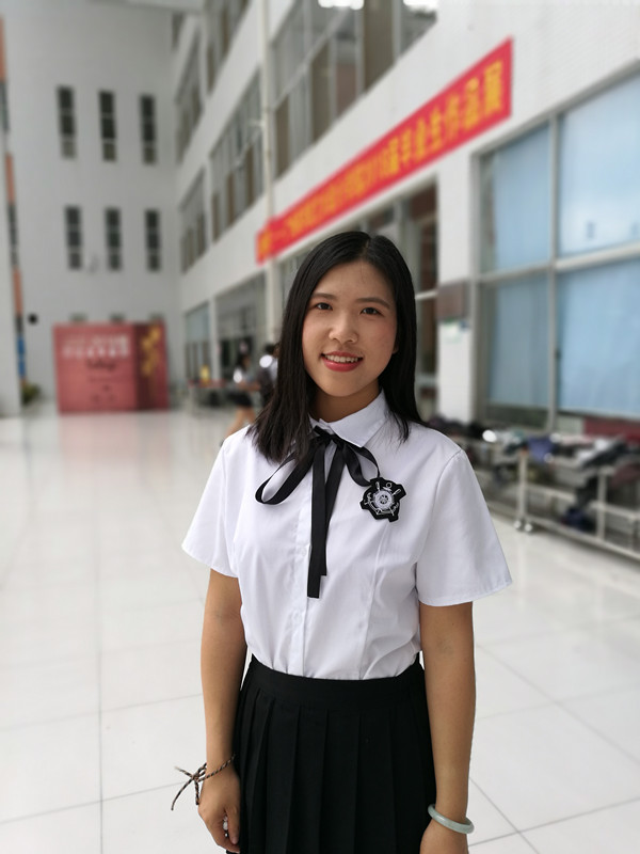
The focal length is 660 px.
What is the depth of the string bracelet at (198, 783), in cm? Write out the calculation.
Endpoints: (170, 810), (233, 758)
Real size ≈ 12.6 cm
Size in pixels = sqrt((233 - 170)^2 + (810 - 758)^2) = 82 px
Depth = focal length * real size / size in pixels = 660 * 12.6 / 82 = 101.4 cm
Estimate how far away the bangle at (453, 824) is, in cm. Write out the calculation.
Endpoints: (427, 812), (474, 829)
Real size ≈ 7.3 cm
Size in pixels = sqrt((474 - 427)^2 + (829 - 812)^2) = 50 px
Depth = focal length * real size / size in pixels = 660 * 7.3 / 50 = 96.4 cm
